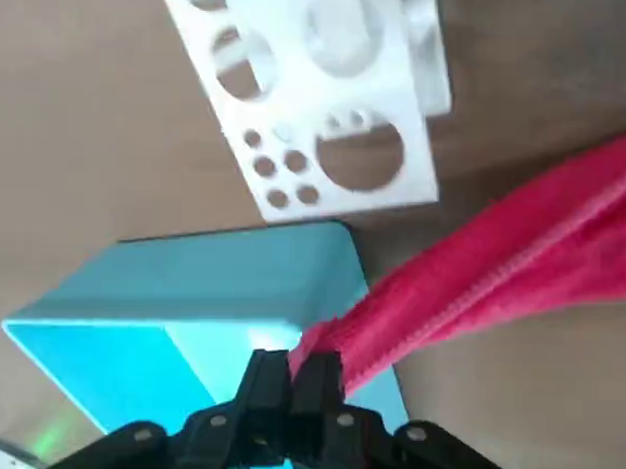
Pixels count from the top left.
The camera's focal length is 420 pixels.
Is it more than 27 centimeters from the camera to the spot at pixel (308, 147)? no
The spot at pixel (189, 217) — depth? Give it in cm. Looks like 32.2 centimeters.
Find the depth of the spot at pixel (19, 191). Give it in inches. Close to 14.4 inches.
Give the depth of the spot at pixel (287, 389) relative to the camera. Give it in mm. 120 millimeters.
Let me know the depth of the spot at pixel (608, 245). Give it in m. The spot at pixel (608, 245) sits about 0.224 meters away.
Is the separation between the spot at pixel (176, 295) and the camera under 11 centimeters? no
